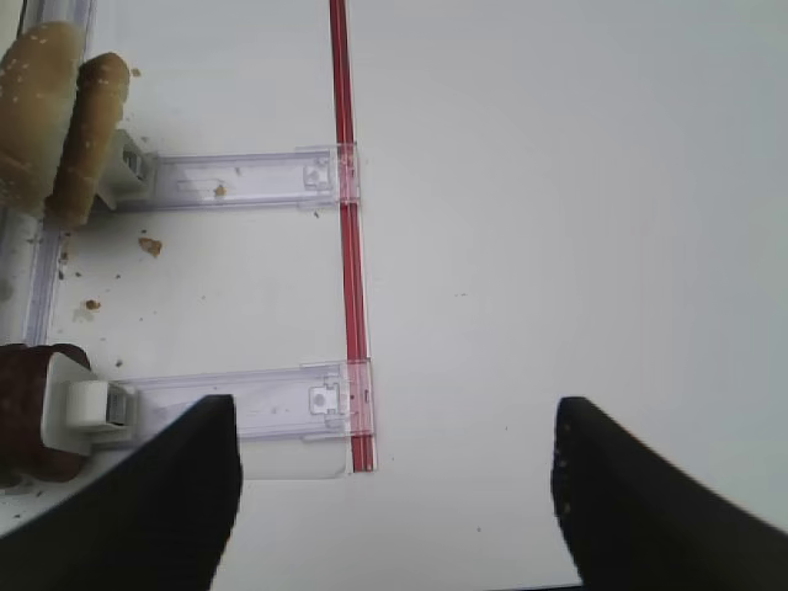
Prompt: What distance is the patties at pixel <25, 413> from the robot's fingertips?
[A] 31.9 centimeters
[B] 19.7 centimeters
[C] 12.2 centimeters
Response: B

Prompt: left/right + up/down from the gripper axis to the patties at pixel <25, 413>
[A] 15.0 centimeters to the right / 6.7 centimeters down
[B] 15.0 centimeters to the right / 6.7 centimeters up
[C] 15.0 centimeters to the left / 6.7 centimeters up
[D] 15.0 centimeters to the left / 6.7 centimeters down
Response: D

